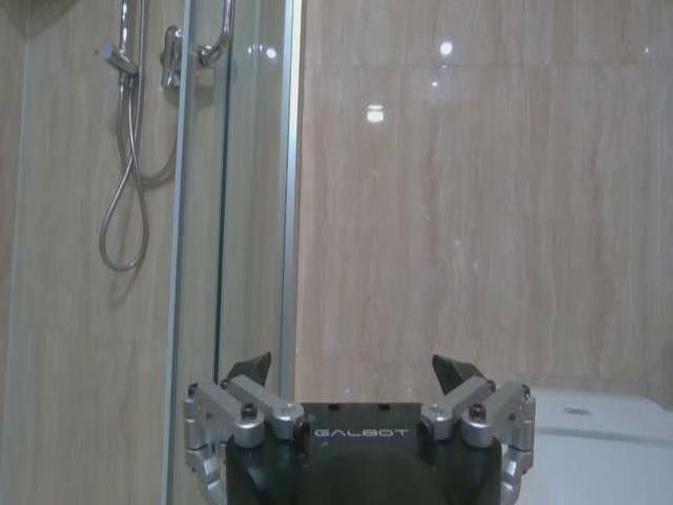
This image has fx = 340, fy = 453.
1. Find the depth of the surface at x=547, y=92. (in cm) Answer in JSON.
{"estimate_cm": 86.6}
2. how about the surface at x=453, y=464, is it farther than 20 cm from the camera
Answer in JSON.
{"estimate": false}
3. What depth would a depth sensor at the camera report for the surface at x=641, y=355 (cm)? Answer in JSON.
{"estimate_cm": 79.1}
